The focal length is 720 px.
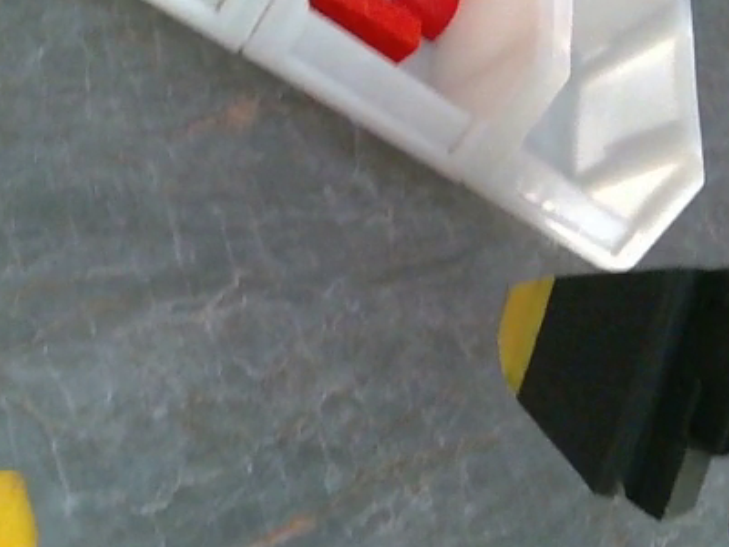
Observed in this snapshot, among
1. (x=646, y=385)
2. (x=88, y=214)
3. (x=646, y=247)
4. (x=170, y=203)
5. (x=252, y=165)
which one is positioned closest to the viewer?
(x=646, y=385)

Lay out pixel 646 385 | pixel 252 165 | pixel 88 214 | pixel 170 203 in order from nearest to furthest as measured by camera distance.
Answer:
pixel 646 385 < pixel 88 214 < pixel 170 203 < pixel 252 165

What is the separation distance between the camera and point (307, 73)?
28.9 centimetres

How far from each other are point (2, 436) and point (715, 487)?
403 mm

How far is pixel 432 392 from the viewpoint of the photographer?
328 millimetres

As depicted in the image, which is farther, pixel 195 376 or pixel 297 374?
pixel 297 374

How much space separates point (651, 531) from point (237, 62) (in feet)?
1.069

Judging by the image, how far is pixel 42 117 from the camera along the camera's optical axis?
0.253 m

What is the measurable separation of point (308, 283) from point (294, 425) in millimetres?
59

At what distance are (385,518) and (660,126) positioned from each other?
0.263 metres

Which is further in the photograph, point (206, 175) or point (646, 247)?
point (646, 247)

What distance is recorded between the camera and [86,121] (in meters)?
0.263

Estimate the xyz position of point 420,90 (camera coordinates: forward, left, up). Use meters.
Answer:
(0.309, -0.024, 0.080)

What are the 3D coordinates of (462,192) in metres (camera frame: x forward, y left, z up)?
(0.376, -0.051, 0.043)

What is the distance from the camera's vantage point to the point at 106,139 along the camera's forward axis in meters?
0.265

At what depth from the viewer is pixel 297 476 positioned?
0.908 feet

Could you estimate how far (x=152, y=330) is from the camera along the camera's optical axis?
25.7 cm

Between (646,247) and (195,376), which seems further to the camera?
(646,247)

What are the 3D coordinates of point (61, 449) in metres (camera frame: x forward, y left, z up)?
(0.230, 0.096, -0.056)

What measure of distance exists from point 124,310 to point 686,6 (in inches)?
14.61

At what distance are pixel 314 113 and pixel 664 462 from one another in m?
0.220

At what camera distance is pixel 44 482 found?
225 mm

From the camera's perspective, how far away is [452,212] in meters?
0.368
